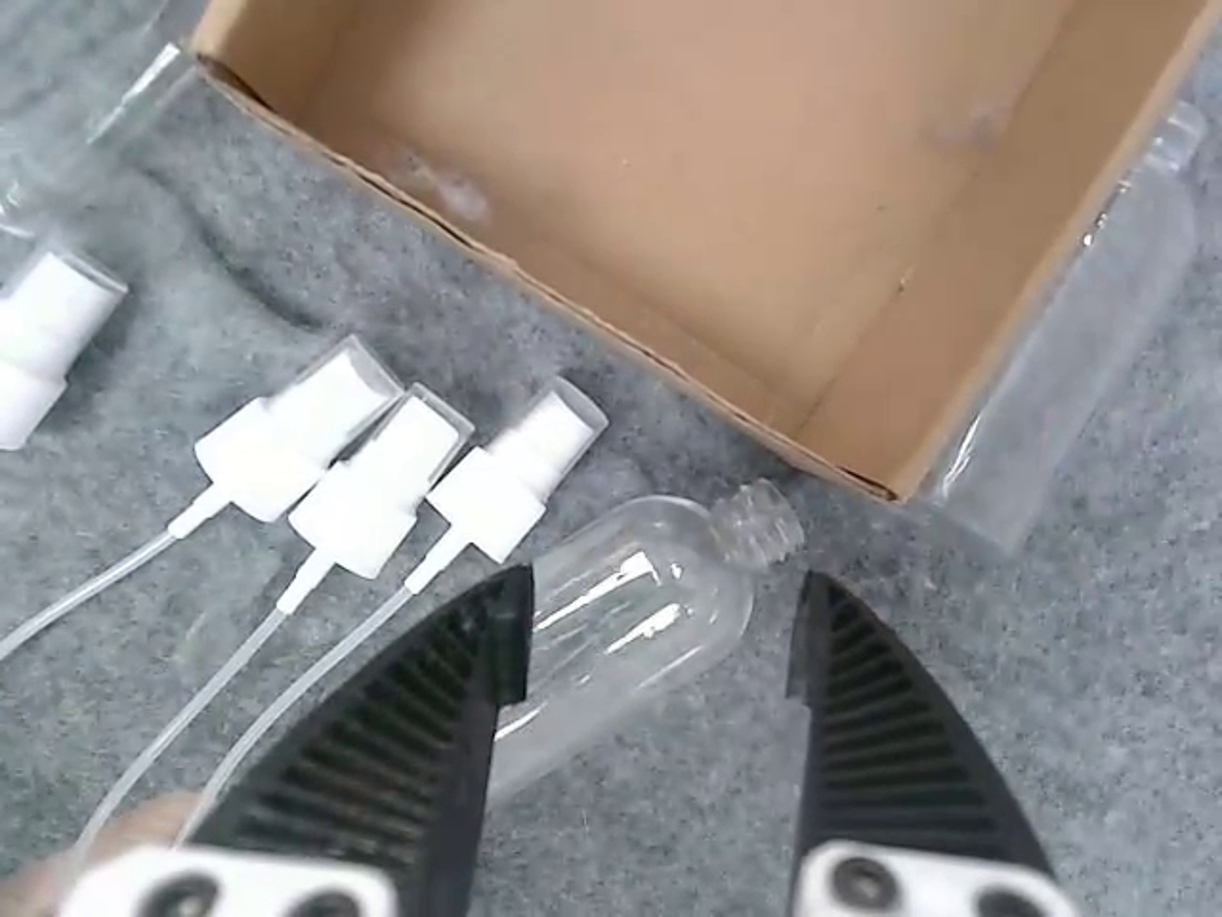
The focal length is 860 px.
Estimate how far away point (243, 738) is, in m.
0.21
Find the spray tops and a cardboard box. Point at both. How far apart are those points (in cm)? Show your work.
Spray tops: at (365, 488), depth ≈ 19.0 cm
Cardboard box: at (669, 155), depth ≈ 20.6 cm
Difference in the image plane ≈ 10.4 cm
Depth difference = 20.6 - 19.0 = 1.6 cm
Distance = √(difference in the image plane² + depth difference²) = √(10.4² + 1.6²) = 10.5 cm
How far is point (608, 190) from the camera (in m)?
0.20
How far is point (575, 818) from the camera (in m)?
0.23
